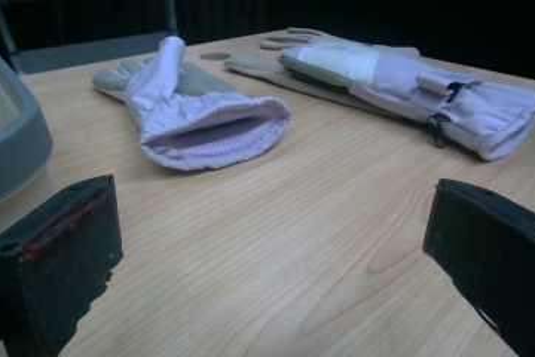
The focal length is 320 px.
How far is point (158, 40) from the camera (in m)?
1.74
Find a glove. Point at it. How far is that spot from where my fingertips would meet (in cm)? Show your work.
Where the fingertips would meet: at (269, 200), depth ≈ 11.4 cm
Glove: at (479, 112), depth ≈ 24.5 cm
Forward = object depth − fingertip depth = 24.5 − 11.4 = 13.1 cm
Right of the fingertips ≈ 17.2 cm
Down from the fingertips ≈ -5.8 cm
Straight-line distance = √(forward² + right² + down²) = √(13.1² + 17.2² + (-5.8)²) = 22.4 cm
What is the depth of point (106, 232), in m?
0.08
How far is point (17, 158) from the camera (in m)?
0.09
